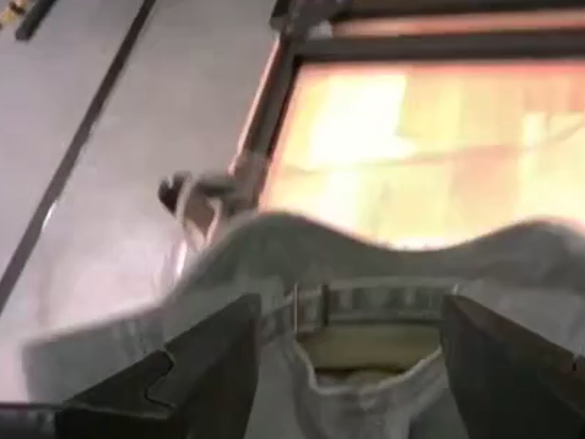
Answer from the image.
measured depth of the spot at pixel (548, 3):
0.38m
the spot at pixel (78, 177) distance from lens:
1.64m
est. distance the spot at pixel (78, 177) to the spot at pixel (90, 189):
0.09m
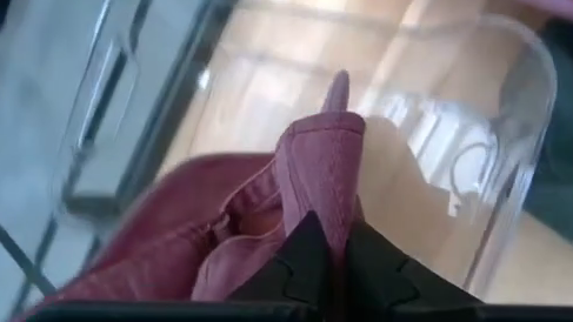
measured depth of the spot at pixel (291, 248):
0.08m
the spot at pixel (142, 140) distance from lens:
0.35m
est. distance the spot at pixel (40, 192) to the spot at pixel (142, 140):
1.96m
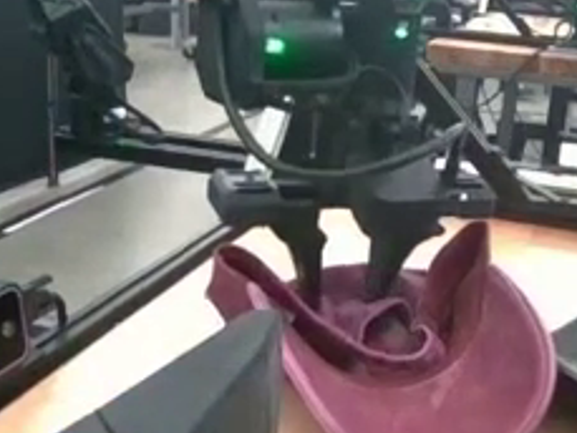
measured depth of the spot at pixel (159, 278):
0.60m
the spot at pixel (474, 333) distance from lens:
0.46m
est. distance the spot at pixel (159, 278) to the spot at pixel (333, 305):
0.15m
